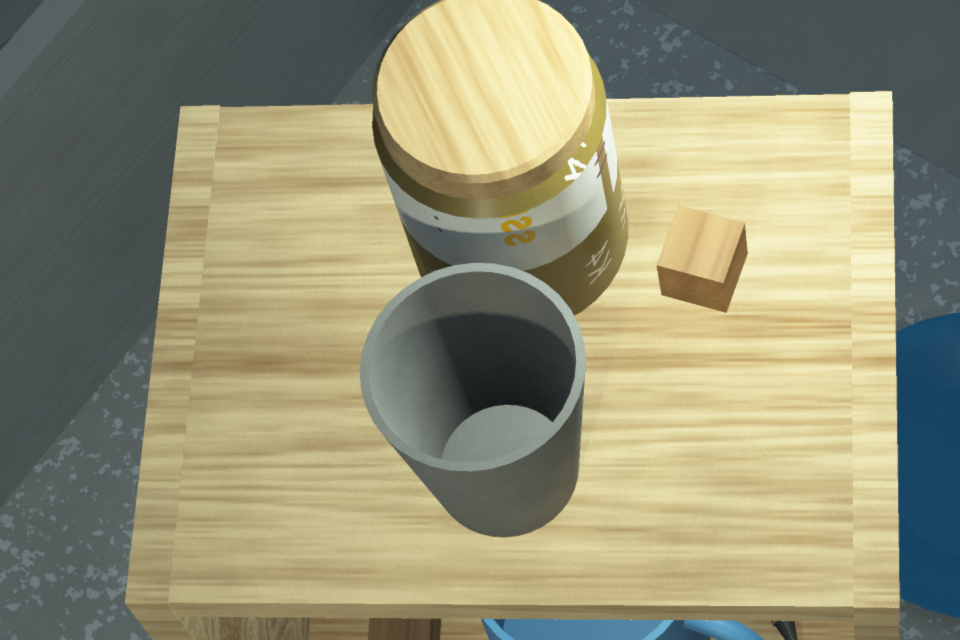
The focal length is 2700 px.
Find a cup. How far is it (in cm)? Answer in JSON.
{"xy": [481, 393], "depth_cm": 91.0}
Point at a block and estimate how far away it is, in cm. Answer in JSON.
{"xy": [702, 258], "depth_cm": 91.0}
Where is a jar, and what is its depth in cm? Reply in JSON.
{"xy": [501, 145], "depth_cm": 83.8}
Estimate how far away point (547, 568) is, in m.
0.896
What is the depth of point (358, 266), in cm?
95.3
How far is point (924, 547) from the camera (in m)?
1.603
